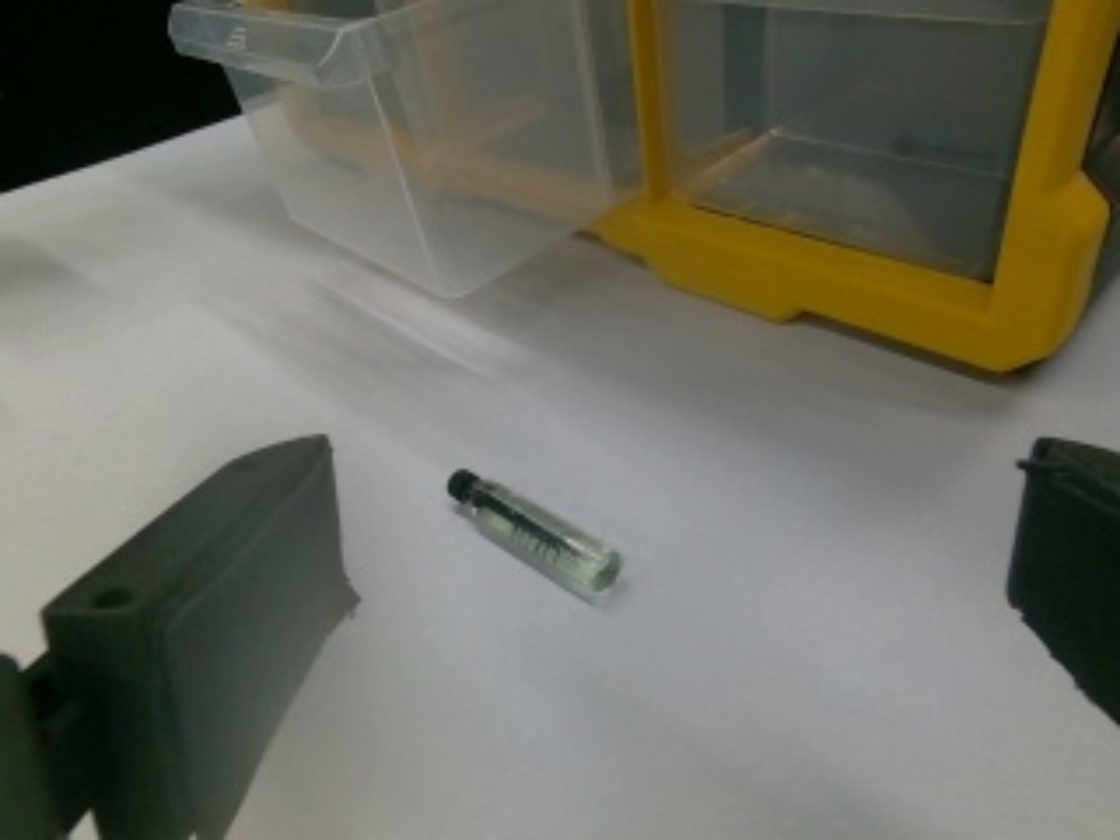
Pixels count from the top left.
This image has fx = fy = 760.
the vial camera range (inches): 7
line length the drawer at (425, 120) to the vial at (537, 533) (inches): 4
